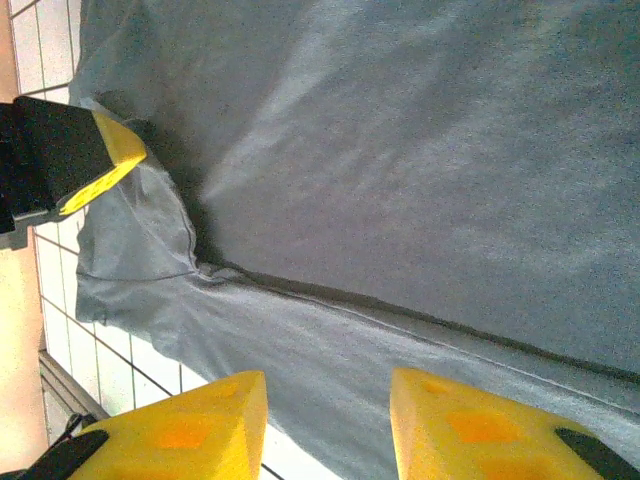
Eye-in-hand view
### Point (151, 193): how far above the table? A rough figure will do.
Its height is 3 centimetres.

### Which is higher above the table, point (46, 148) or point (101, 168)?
It's point (46, 148).

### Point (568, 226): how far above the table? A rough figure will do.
It's 0 centimetres up.

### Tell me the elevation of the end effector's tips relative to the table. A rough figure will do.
I'd estimate 11 centimetres.

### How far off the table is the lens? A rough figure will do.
The camera is at 17 centimetres.

